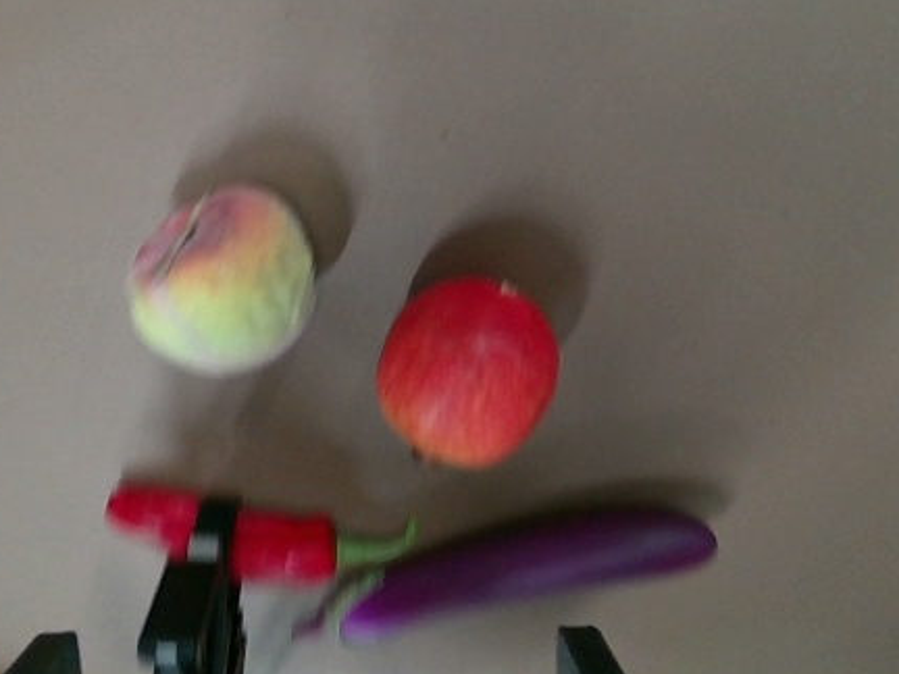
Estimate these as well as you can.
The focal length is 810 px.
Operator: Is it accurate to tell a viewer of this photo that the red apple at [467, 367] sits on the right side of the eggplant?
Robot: no
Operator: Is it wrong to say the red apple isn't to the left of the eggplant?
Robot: yes
